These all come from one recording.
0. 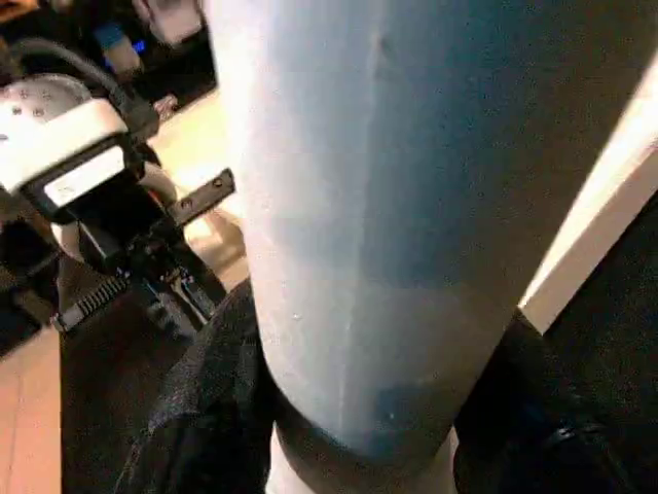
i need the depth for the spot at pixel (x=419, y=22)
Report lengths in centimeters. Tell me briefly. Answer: Close to 3.3 cm.
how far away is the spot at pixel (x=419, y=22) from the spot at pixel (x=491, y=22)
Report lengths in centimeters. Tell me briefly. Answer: They're about 0.6 cm apart.
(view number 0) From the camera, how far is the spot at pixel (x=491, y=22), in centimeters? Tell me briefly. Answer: Estimated at 3.3 cm.
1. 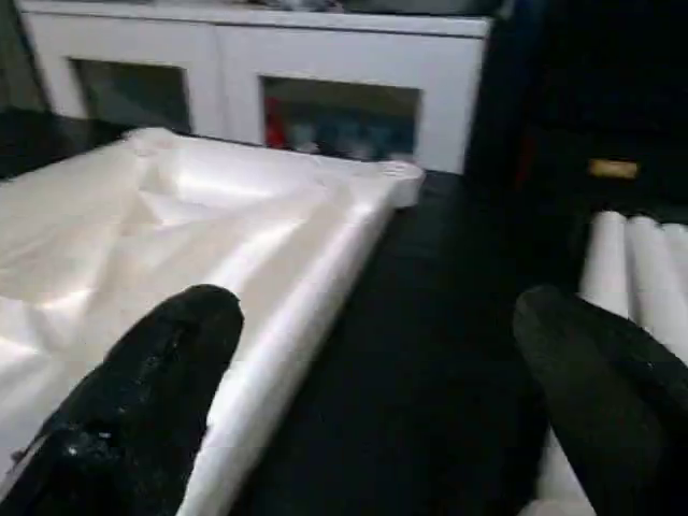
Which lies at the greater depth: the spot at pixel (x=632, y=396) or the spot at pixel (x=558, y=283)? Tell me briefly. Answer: The spot at pixel (x=558, y=283) is farther.
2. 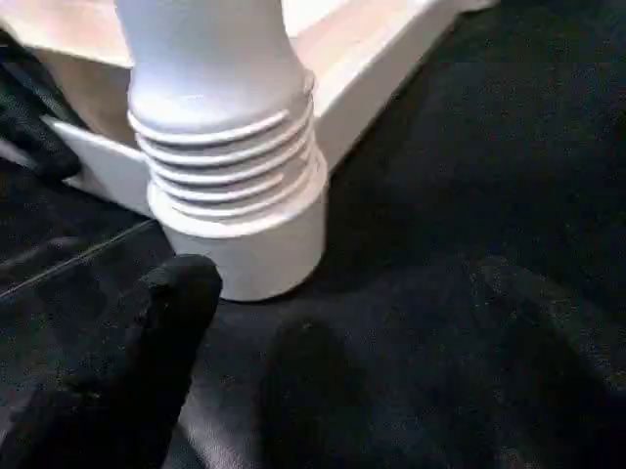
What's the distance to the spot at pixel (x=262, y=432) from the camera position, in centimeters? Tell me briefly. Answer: Roughly 11.8 cm from the viewpoint.
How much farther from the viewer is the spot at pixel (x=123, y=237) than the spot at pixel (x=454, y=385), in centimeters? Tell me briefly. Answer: About 5.3 cm further away.
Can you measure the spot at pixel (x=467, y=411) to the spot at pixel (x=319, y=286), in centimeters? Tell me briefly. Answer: Estimated: 6.7 cm.
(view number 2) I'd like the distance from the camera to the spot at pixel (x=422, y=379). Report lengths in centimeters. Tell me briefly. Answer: Depth: 12.7 cm.
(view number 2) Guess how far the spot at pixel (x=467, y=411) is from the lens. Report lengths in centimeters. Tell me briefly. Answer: Around 11.9 cm.
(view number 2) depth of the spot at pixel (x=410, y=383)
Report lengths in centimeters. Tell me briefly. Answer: 12.6 cm or so.
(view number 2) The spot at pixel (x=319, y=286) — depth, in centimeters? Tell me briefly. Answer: I'd say 15.4 cm.
